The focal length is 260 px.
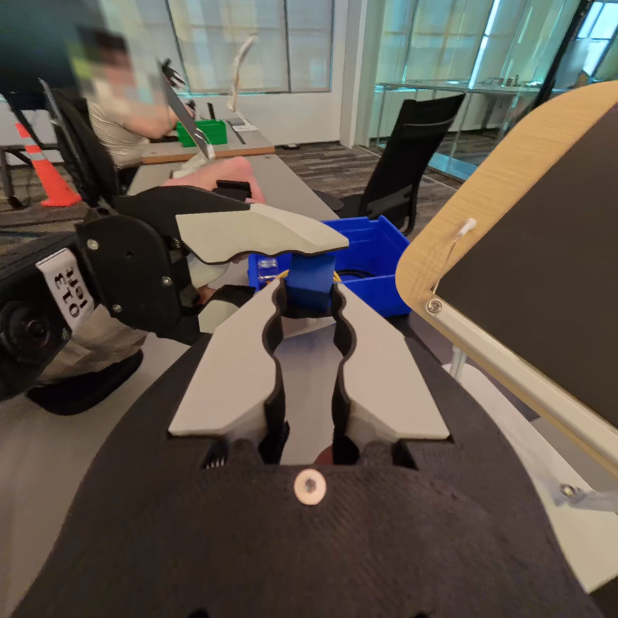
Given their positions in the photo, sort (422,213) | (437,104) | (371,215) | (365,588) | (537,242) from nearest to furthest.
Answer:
1. (365,588)
2. (537,242)
3. (437,104)
4. (371,215)
5. (422,213)

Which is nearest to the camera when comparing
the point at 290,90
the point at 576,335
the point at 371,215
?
the point at 576,335

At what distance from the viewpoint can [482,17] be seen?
4123 millimetres

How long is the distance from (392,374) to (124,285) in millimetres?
159

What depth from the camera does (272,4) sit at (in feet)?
11.450

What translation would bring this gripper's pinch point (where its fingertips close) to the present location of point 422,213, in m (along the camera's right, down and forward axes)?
(1.127, -0.928, 2.417)

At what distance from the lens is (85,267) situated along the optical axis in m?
0.151

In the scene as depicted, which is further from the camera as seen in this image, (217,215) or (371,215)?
(371,215)

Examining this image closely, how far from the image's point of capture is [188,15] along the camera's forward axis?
3.311m

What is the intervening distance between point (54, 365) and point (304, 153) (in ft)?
15.927

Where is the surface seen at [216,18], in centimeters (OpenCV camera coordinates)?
(-121.7, -381.0, 339.7)

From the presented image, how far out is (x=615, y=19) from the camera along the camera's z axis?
11.603 ft

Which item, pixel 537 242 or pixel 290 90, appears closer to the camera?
pixel 537 242

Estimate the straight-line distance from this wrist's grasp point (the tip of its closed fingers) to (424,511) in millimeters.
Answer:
119

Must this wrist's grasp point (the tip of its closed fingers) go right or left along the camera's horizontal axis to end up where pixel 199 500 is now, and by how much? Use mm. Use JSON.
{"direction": "left", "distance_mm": 21}

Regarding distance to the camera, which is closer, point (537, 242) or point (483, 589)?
point (483, 589)

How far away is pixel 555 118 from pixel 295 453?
0.414 m

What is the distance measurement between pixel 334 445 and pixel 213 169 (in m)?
0.299

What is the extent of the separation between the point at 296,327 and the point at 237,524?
0.399ft

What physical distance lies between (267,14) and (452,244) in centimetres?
518.8

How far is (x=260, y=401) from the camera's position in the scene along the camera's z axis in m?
0.070

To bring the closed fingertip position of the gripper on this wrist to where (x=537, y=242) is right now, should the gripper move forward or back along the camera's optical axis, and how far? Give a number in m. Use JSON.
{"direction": "forward", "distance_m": 0.053}

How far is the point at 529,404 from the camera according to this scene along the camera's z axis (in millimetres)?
184

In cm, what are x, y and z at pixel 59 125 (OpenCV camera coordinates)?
(-124.3, -91.3, 129.1)

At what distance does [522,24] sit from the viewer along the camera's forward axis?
4107mm

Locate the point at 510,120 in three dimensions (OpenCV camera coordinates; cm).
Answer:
(300.3, -281.1, 386.1)

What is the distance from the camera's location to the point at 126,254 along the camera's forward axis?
146mm
